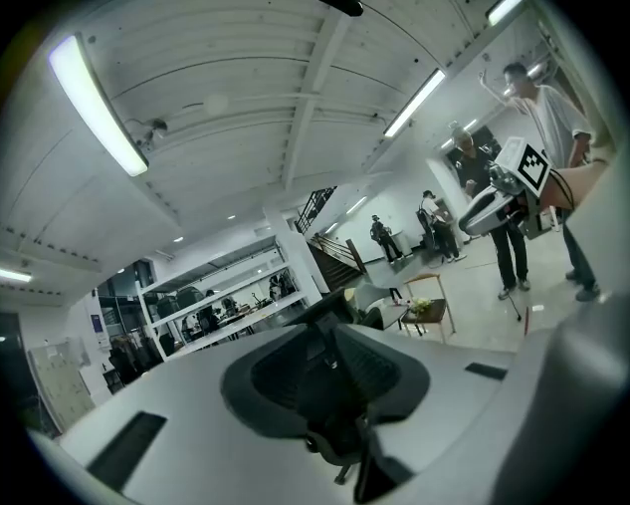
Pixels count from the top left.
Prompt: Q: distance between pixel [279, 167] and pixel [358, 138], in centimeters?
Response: 151.0 cm

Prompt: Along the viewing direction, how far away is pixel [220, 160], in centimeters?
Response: 153.6 cm

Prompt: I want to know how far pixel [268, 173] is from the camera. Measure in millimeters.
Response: 2248 mm

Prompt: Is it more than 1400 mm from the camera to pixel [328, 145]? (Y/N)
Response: Y

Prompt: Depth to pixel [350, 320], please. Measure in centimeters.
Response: 50.9 cm

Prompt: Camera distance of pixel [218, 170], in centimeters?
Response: 166.5 cm

